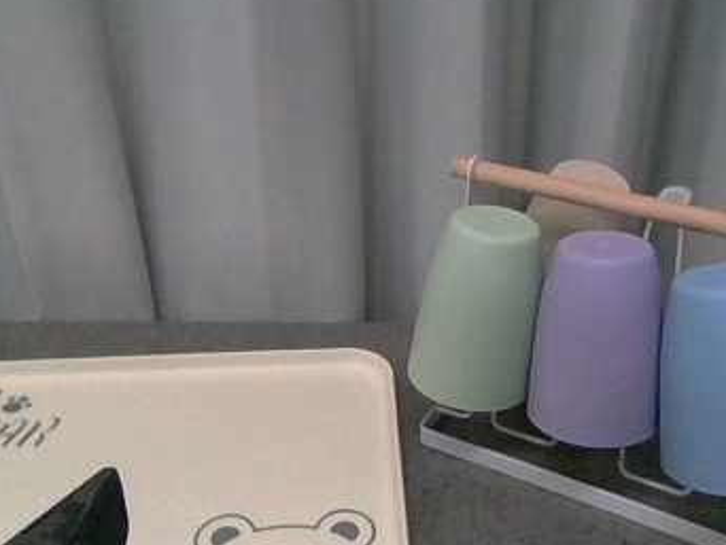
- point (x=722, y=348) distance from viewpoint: 41.2 centimetres
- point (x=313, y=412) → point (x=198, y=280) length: 17.0 centimetres
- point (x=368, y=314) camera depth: 72.7 centimetres
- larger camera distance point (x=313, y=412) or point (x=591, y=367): point (x=313, y=412)
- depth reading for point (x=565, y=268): 45.2 centimetres
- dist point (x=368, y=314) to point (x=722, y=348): 36.0 centimetres
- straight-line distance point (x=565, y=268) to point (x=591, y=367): 5.5 centimetres
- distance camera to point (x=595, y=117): 62.7 centimetres
